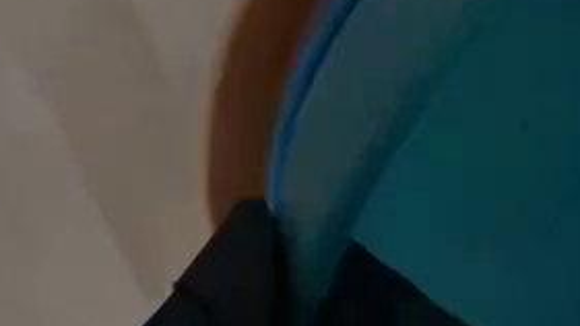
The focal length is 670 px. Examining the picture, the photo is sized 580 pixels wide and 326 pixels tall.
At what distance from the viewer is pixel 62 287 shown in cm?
24.1

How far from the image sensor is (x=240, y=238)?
0.089 metres

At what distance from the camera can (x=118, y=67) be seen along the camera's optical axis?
219mm

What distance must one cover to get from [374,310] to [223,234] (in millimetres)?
27

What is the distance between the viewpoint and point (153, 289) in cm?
23.8

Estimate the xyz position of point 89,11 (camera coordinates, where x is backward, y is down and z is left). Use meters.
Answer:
(-0.215, -0.050, 0.067)

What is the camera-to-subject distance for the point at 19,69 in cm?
22.2

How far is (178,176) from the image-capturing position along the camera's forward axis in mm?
227

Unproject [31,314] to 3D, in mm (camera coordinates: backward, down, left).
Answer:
(-246, 57, 97)

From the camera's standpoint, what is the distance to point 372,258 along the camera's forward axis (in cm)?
8.4

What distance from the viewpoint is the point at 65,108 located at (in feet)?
0.735

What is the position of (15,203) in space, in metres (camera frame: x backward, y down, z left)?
(-0.235, 0.015, 0.100)

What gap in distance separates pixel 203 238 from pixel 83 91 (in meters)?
0.065

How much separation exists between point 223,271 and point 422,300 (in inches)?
0.87

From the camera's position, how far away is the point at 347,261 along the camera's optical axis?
83mm

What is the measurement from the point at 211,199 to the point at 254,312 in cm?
15.9
